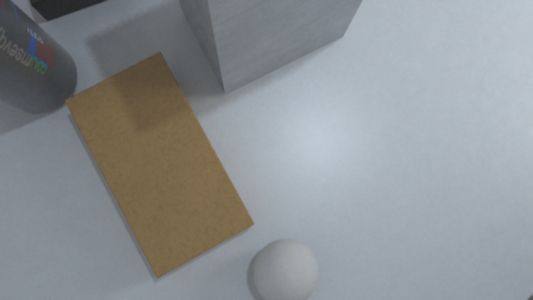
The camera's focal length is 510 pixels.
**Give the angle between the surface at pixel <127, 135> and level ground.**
0 deg

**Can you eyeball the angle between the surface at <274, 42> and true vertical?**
0 deg

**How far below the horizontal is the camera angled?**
82 deg

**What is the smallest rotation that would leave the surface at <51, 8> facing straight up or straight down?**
90 deg

